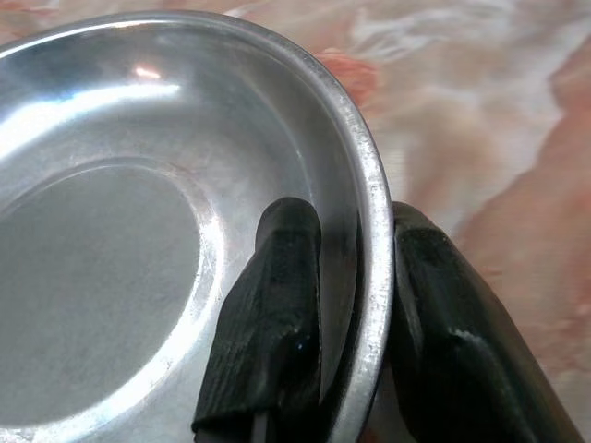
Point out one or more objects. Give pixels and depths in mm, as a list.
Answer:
- steel plate (111, 231): 131 mm

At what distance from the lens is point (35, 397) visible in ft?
0.34

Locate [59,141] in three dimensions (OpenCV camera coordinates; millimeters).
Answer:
(-100, -33, 160)

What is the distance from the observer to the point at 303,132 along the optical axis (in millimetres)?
118

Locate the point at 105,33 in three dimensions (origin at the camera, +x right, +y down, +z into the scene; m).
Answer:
(-0.072, -0.071, 0.143)

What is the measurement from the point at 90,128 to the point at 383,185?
0.14 m

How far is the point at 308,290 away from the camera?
0.06 meters

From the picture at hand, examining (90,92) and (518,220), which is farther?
(90,92)

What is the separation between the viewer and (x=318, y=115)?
0.11 meters

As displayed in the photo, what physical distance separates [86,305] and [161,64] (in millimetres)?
94

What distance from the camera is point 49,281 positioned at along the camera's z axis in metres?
0.12

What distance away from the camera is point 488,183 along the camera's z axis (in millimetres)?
125

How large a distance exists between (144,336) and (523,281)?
109 mm

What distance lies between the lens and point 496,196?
12.1 centimetres

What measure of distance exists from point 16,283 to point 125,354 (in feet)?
0.17

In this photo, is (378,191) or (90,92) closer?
(378,191)

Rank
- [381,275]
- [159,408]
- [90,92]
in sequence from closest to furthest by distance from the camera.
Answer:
[381,275] < [159,408] < [90,92]

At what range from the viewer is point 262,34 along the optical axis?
0.12m
